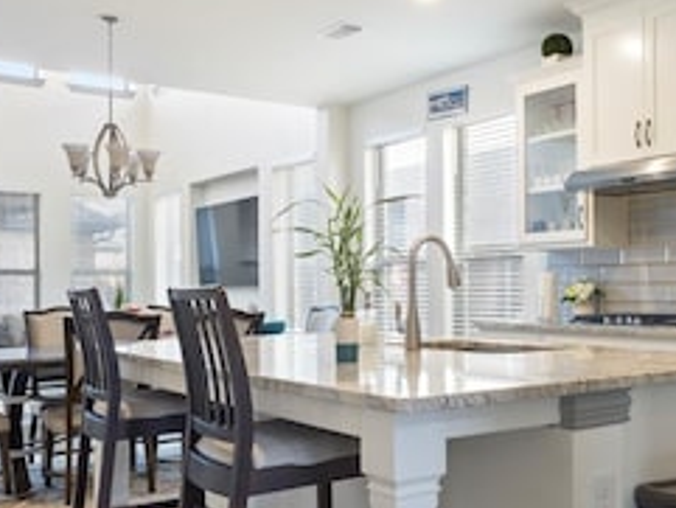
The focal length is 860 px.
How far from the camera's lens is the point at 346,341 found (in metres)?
2.62

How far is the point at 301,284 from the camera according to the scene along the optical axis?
819 cm

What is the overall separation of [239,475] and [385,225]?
5.10 metres

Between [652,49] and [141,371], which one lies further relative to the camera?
[652,49]

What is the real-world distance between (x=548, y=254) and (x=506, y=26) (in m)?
1.43

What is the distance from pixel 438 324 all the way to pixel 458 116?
1.51 meters

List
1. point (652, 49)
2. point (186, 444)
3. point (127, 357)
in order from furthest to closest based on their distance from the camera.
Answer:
point (652, 49) → point (127, 357) → point (186, 444)

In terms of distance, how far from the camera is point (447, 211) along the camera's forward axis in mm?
6189

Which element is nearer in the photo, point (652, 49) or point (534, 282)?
point (652, 49)

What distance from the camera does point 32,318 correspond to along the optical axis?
5.14m

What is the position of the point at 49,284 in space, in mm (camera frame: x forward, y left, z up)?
(10640, 3304, -362)

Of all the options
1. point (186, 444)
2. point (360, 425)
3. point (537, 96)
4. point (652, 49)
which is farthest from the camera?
point (537, 96)

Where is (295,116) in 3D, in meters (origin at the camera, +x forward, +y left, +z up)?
(8.21, 0.35, 1.29)

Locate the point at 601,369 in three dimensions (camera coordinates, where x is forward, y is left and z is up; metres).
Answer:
(1.99, -0.64, -0.27)

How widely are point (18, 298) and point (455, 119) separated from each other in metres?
6.50

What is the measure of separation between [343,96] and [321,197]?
1095mm

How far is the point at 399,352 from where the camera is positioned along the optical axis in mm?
2793

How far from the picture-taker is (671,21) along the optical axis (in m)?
3.99

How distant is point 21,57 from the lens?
6025mm

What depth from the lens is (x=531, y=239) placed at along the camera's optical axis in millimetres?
5051

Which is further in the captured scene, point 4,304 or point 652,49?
point 4,304

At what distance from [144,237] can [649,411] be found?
981cm

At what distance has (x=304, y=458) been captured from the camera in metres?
2.04
